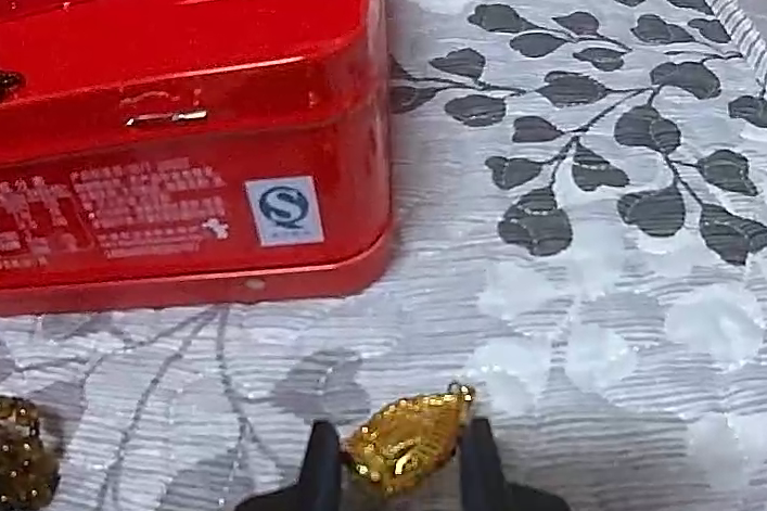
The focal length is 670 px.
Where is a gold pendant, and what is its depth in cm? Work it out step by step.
Location: (404, 454)
Opposite edges: (359, 481), (470, 388)
Size in pixels = sqrt((470 - 359)**2 + (481 - 388)**2) = 145 px
Actual size ~ 2.9 cm
Depth = focal length * actual size / size in pixels = 670 * 2.9 / 145 = 13.4 cm
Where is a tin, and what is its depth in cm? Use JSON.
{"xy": [18, 220], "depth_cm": 14.3}
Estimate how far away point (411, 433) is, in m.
0.126
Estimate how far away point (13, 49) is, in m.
0.290
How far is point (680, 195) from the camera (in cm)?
18.5
